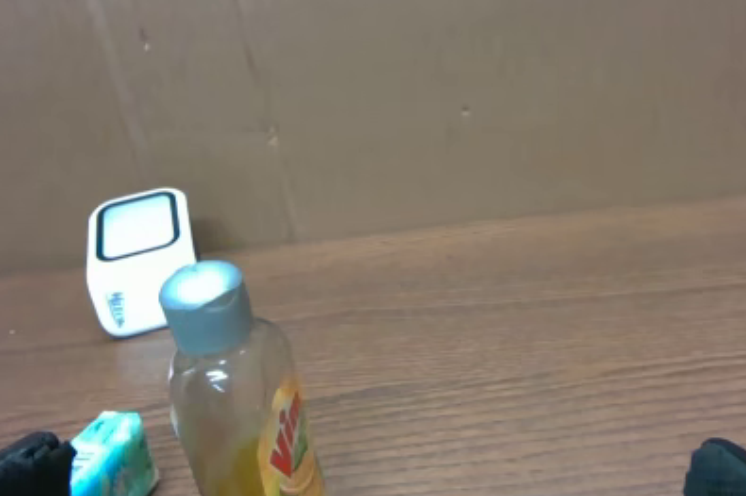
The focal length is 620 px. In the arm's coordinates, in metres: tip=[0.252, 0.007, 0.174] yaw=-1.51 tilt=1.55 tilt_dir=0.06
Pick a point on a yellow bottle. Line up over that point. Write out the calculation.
Yellow bottle: at (238, 417)
Spot straight below the gripper: below the image
Offset right in the image ≈ -0.071 m
Offset up in the image ≈ 0.108 m
Image right, in the arm's axes = (cos(yaw), sin(yaw)) = (cos(-1.51), sin(-1.51)) = (0.061, -0.998)
Image up, in the arm's axes = (-sin(yaw), cos(yaw)) = (0.998, 0.061)
Move = offset right × image right + offset up × image up = -0.071 × (0.061, -0.998) + 0.108 × (0.998, 0.061) = (0.103, 0.077) m
Goal = tip + move = (0.252, 0.007) + (0.103, 0.077) = (0.355, 0.084) m
Length of the move = √(0.103² + 0.077²) = 0.129 m
Lined up before moving (within 0.02 m)? 0.129 ≥ 0.02, so no
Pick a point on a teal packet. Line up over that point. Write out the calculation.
Teal packet: at (112, 481)
Spot straight below the gripper: below the image
Offset right in the image ≈ -0.173 m
Offset up in the image ≈ 0.164 m
Image right, in the arm's axes = (cos(yaw), sin(yaw)) = (cos(-1.51), sin(-1.51)) = (0.061, -0.998)
Image up, in the arm's axes = (-sin(yaw), cos(yaw)) = (0.998, 0.061)
Move = offset right × image right + offset up × image up = -0.173 × (0.061, -0.998) + 0.164 × (0.998, 0.061) = (0.153, 0.183) m
Goal = tip + move = (0.252, 0.007) + (0.153, 0.183) = (0.405, 0.190) m
Length of the move = √(0.153² + 0.183²) = 0.239 m
Lined up before moving (within 0.02 m)? 0.239 ≥ 0.02, so no
